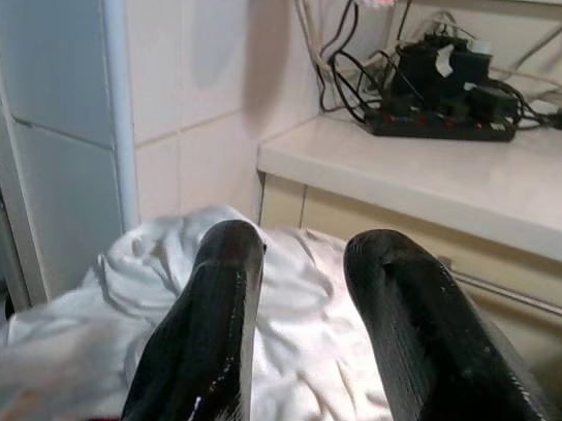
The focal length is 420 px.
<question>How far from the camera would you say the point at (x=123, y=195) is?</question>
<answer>34.7 cm</answer>
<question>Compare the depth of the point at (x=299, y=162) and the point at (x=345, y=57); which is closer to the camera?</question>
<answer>The point at (x=299, y=162)</answer>
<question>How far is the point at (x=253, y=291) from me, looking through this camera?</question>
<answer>7.9 cm</answer>
